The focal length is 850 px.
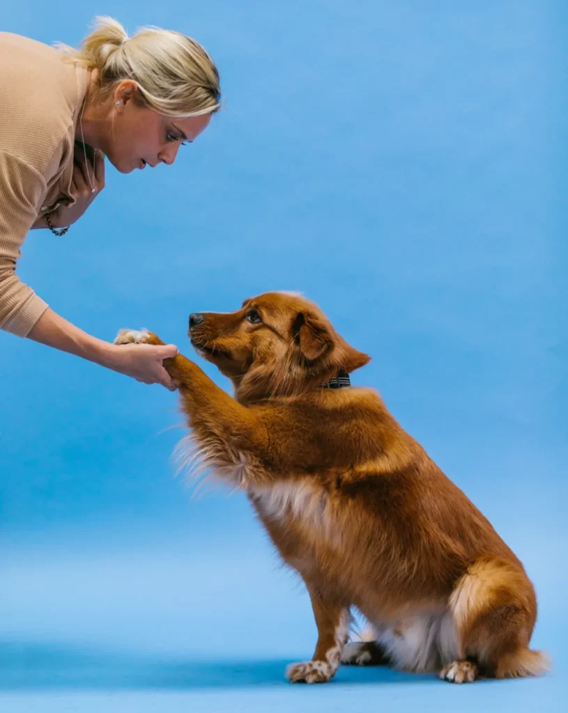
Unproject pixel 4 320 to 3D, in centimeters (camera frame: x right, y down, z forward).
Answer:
(-96, -12, 292)

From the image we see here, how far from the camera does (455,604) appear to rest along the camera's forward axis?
3.40 metres

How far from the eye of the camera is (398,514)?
11.4 feet

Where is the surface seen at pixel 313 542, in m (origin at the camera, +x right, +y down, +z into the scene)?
(0.12, 0.76, 3.47)

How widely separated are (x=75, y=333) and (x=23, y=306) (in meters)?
0.21

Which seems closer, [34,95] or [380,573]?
[34,95]

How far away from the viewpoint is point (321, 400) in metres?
3.48

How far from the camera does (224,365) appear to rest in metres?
3.64

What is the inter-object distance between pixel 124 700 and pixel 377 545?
3.73 ft

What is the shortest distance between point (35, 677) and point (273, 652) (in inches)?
42.9

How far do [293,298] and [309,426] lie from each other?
601 millimetres

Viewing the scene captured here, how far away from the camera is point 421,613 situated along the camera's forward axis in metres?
3.52

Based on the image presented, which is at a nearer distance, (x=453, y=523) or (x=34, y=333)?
(x=34, y=333)

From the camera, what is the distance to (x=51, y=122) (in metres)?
2.90

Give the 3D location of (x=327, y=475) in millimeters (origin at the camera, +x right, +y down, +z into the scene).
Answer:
(178, 482, 3445)

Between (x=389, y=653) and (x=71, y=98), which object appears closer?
(x=71, y=98)

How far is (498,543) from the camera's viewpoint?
3615mm

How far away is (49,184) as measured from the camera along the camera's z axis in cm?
325

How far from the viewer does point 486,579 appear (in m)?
3.39

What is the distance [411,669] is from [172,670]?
1.01m

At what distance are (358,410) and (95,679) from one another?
1.49 metres
